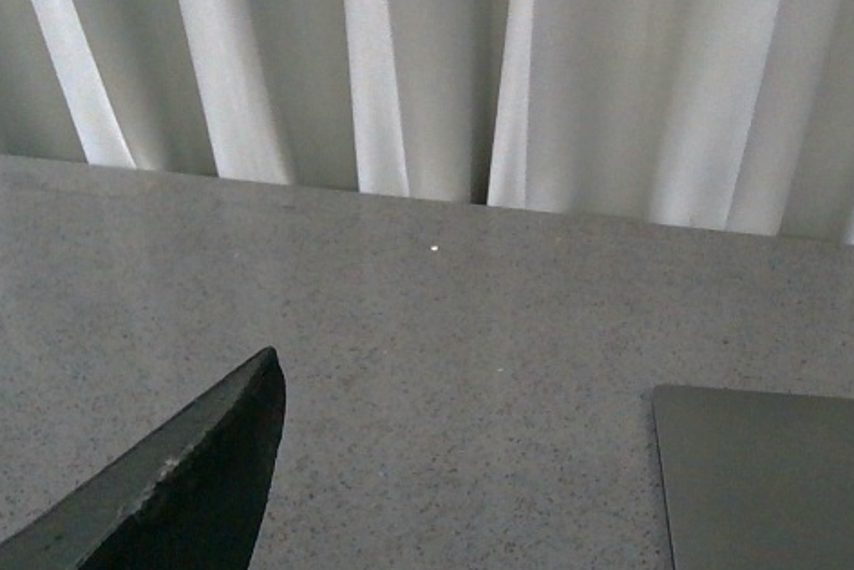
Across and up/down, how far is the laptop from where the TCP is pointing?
0.147m right; 0.271m down
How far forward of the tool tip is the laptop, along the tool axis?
0.172m
